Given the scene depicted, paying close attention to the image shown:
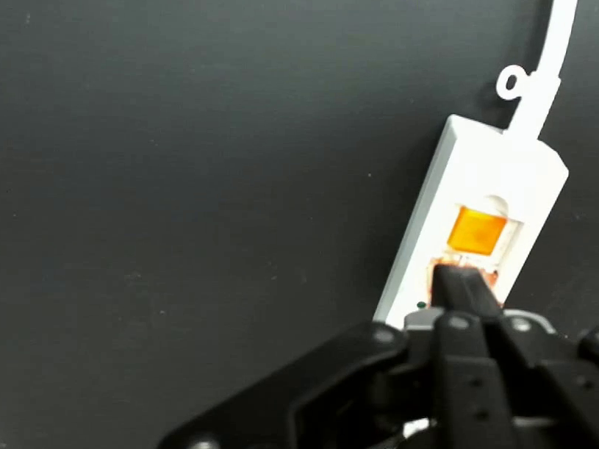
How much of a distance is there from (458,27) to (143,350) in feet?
0.81

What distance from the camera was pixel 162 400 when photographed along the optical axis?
346 millimetres

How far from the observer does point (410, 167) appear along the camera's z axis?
0.26 metres

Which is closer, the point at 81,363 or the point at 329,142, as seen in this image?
the point at 329,142

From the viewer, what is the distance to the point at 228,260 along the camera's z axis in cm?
29.5

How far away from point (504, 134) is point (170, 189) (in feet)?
0.54

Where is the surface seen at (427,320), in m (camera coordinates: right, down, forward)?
(0.034, 0.025, 0.139)

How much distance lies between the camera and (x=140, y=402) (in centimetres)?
34.9

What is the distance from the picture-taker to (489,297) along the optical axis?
0.461ft

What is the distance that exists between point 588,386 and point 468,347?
1.05 inches

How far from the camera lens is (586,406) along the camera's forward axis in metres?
0.09

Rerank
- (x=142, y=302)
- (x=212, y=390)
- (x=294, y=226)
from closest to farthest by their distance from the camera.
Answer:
1. (x=294, y=226)
2. (x=142, y=302)
3. (x=212, y=390)

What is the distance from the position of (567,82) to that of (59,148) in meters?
0.24

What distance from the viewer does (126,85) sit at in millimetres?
261

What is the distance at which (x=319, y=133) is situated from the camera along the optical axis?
0.26 meters

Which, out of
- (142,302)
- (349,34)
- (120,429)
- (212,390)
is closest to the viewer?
(349,34)

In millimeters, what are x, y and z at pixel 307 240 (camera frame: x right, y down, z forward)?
(5, 9, 283)

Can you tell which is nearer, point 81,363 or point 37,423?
point 81,363

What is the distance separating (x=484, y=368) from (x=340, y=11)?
0.18 m

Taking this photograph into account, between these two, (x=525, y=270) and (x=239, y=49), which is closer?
(x=239, y=49)

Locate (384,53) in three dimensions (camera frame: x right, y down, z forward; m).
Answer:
(0.037, -0.075, 0.237)

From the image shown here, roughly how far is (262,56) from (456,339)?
172 mm

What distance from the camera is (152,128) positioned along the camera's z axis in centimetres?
26.9
